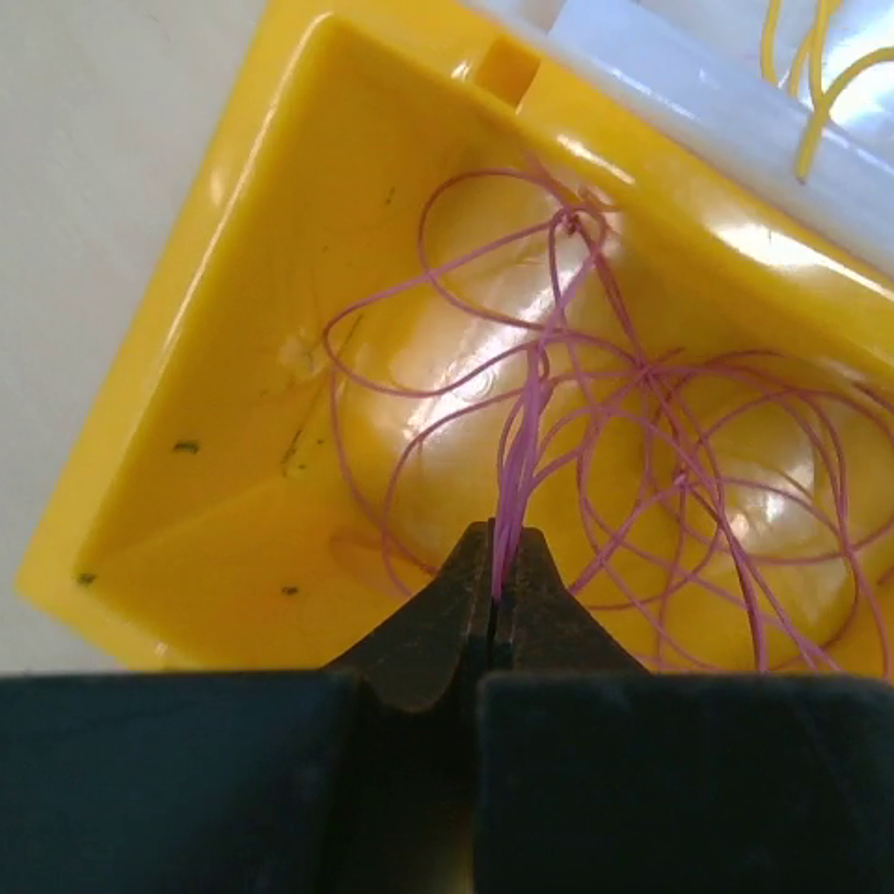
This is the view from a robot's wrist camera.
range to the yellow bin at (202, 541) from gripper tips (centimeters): 6.2
